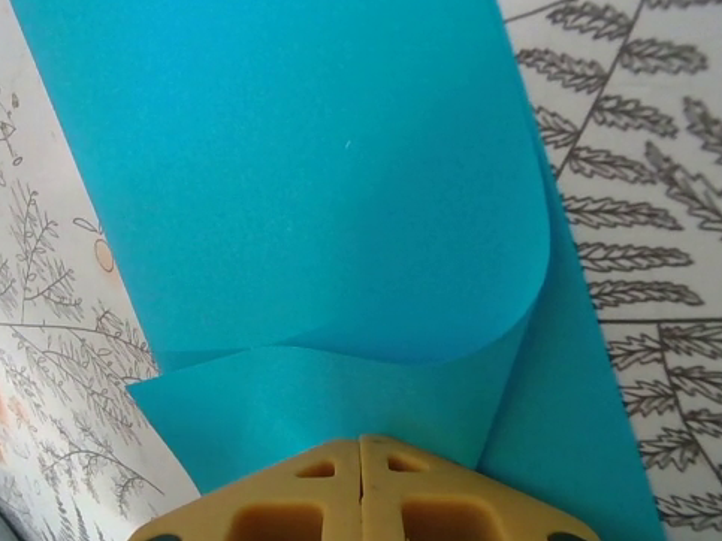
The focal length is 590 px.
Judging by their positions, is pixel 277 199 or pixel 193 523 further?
pixel 277 199

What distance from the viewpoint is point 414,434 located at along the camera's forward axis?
0.09m

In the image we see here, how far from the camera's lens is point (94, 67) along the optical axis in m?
0.11

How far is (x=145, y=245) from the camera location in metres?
0.12

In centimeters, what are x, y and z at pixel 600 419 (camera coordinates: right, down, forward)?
(2.6, 1.6, 6.5)

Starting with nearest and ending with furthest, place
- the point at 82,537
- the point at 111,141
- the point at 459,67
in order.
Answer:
1. the point at 459,67
2. the point at 111,141
3. the point at 82,537

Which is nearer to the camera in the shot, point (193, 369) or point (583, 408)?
point (583, 408)

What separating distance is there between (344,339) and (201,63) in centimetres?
4.7

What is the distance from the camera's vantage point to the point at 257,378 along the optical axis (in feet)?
0.35

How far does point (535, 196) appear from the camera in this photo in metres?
0.06

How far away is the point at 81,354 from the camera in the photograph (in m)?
0.17

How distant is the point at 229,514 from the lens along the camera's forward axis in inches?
2.71

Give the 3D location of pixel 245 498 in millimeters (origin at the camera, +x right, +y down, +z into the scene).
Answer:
(-14, 28, 73)

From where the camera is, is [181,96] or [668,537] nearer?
[668,537]

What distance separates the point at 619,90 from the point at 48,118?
12.4 cm

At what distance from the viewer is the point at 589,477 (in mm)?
68

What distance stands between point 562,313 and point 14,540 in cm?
37.4

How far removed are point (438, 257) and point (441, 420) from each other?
2.4 centimetres

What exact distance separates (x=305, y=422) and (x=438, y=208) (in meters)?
0.05

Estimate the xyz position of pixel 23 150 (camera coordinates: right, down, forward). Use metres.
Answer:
(-0.086, -0.031, 0.148)

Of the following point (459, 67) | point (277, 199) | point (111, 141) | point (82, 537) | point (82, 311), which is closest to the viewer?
point (459, 67)

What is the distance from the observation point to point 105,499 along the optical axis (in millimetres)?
201
